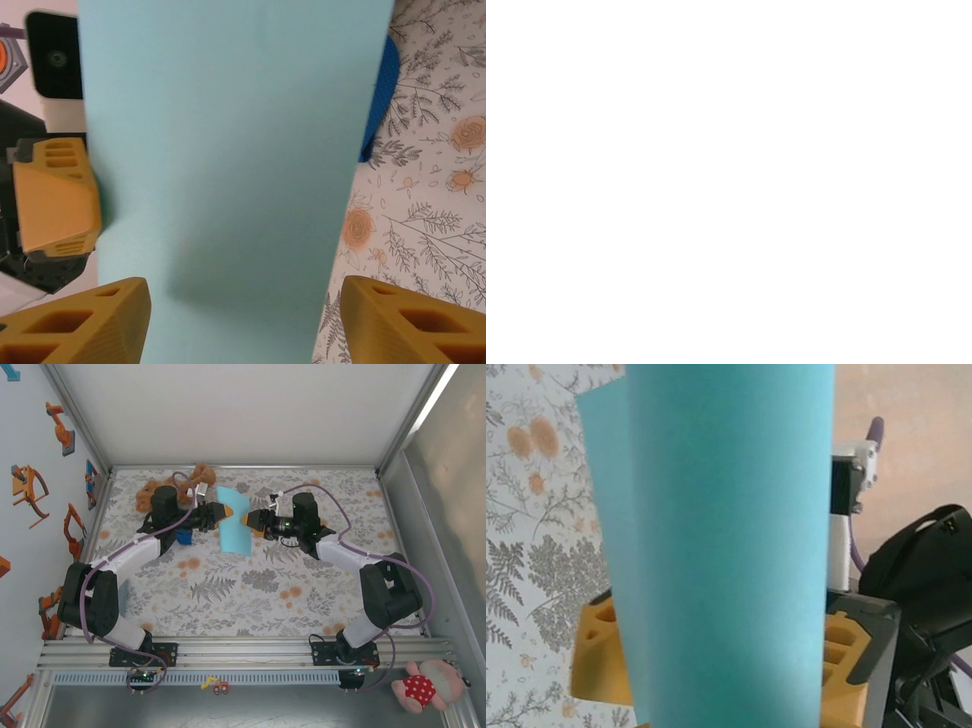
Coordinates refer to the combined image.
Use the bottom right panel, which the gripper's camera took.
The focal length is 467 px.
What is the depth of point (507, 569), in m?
0.372
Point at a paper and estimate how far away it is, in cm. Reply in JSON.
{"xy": [729, 548], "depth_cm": 4.8}
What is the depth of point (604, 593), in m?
0.192
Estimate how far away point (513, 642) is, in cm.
36.3
